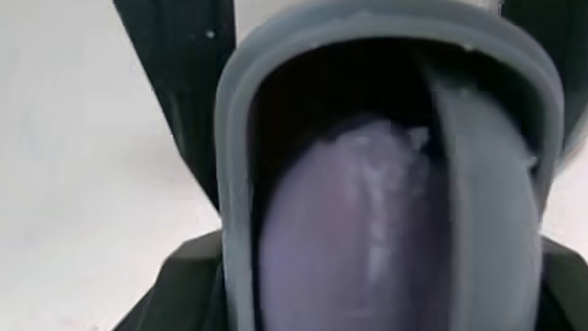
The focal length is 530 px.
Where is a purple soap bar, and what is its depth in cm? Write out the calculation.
Position in the image: (355, 221)
Edge pixels: (260, 282), (443, 287)
Size in the image = sqrt((443 - 260)^2 + (287 - 282)^2) = 183 px
Real size ≈ 2.2 cm
Depth = focal length * real size / size in the image = 530 * 2.2 / 183 = 6.4 cm
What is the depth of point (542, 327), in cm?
6.6
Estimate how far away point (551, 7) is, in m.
0.07
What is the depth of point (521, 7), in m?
0.07
